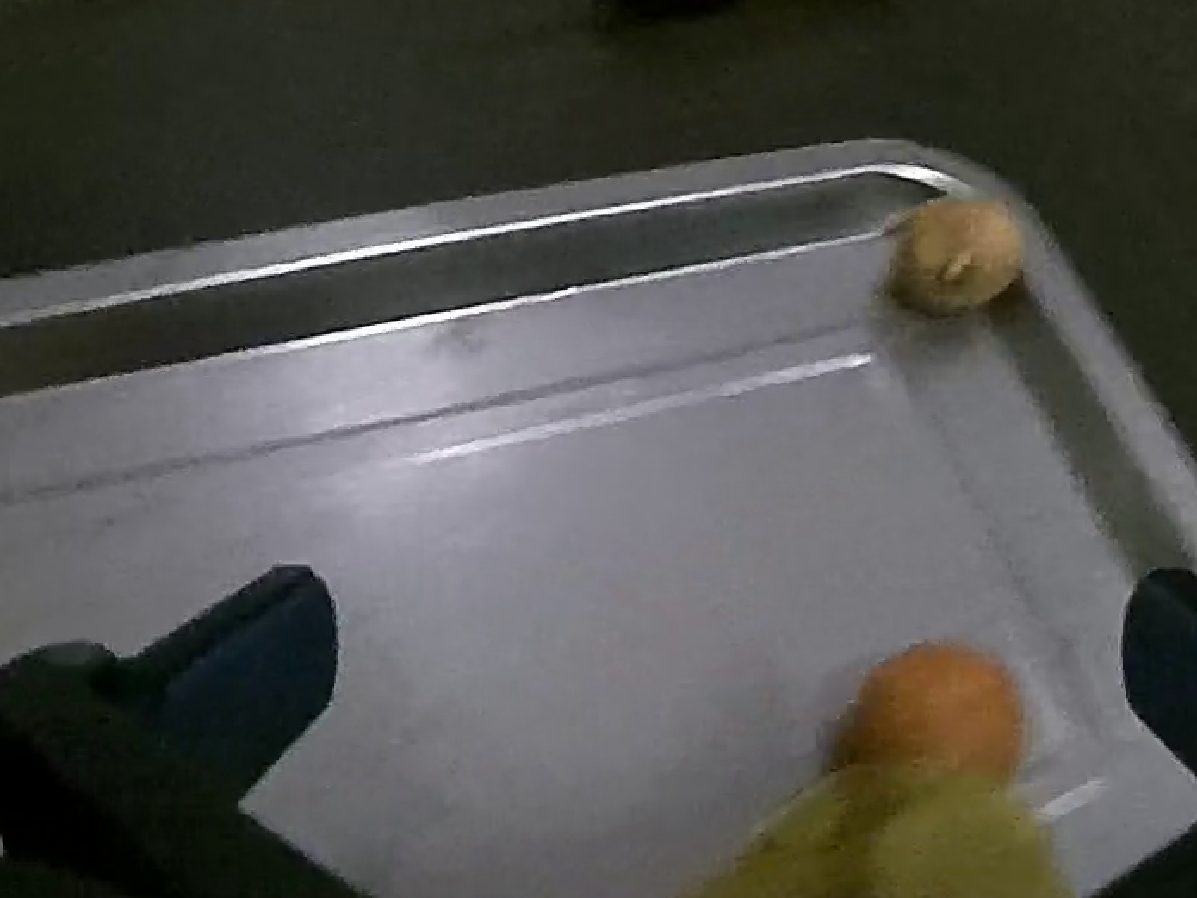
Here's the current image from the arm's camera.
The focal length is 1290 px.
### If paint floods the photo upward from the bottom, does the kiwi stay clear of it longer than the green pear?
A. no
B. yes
B

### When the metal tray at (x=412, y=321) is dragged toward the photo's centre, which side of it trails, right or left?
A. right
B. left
B

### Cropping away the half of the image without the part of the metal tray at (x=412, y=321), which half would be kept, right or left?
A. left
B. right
A

